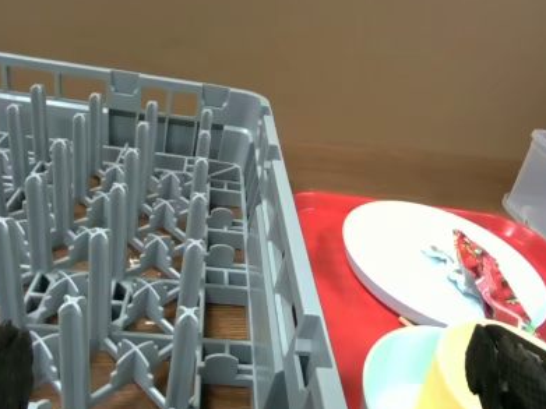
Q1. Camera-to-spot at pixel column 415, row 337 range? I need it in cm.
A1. 29.6 centimeters

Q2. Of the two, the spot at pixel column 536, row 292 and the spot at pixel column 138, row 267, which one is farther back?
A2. The spot at pixel column 536, row 292

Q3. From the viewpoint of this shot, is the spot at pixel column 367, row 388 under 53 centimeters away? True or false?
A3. True

